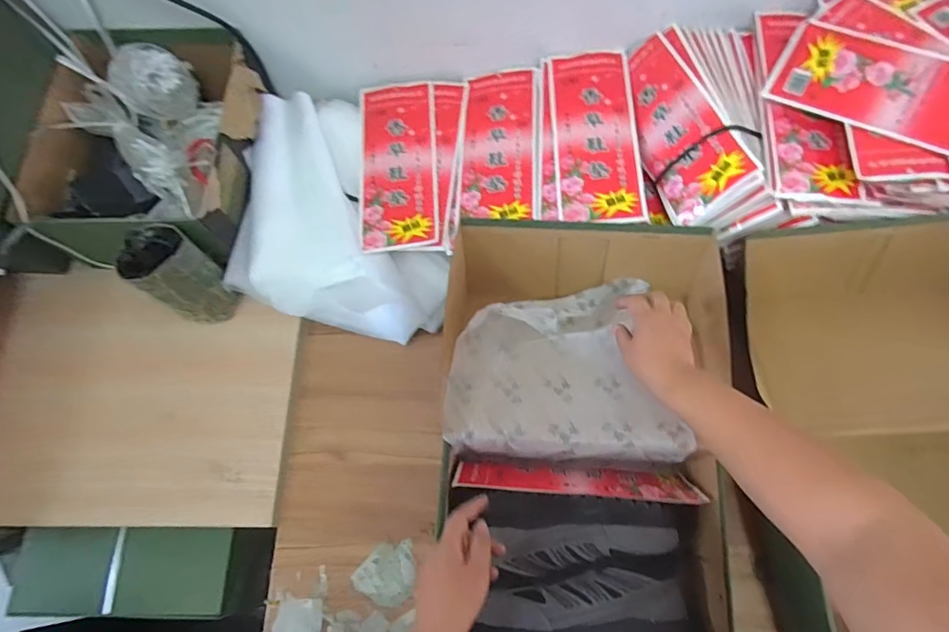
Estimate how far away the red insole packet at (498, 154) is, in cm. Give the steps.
Edges: (501, 71), (497, 219)
Real size ≈ 22.2 cm
Apparent size = sqrt((501 - 497)^2 + (219 - 71)^2) = 148 px
Focal length ≈ 480 px
Depth = focal length * real size / apparent size = 480 * 22.2 / 148 = 72.0 cm
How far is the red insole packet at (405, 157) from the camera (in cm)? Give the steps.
Edges: (392, 85), (402, 250)
Real size ≈ 25.4 cm
Apparent size = sqrt((402 - 392)^2 + (250 - 85)^2) = 165 px
Depth = focal length * real size / apparent size = 480 * 25.4 / 165 = 73.9 cm
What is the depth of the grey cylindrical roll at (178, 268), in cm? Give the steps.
Edges: (124, 238), (236, 308)
Real size ≈ 18.0 cm
Apparent size = sqrt((236 - 124)^2 + (308 - 238)^2) = 132 px
Depth = focal length * real size / apparent size = 480 * 18.0 / 132 = 65.5 cm
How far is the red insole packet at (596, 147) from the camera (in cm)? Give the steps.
Edges: (588, 51), (607, 223)
Real size ≈ 25.1 cm
Apparent size = sqrt((607 - 588)^2 + (223 - 51)^2) = 173 px
Depth = focal length * real size / apparent size = 480 * 25.1 / 173 = 69.6 cm
